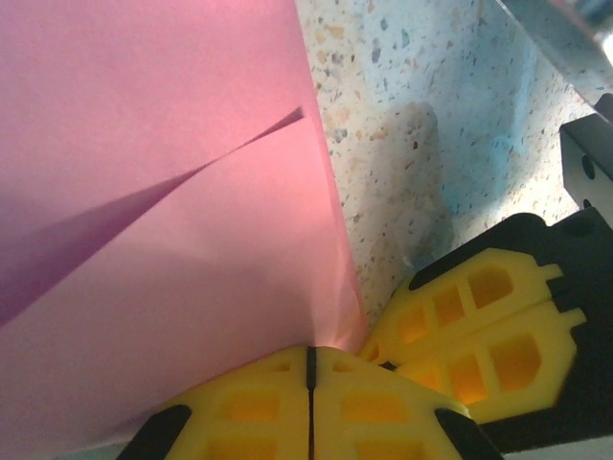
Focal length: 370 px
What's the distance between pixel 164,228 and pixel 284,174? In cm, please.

2.5

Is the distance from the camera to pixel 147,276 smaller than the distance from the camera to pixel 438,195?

Yes

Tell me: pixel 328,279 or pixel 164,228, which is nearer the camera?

pixel 164,228

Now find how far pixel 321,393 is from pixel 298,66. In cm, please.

5.9

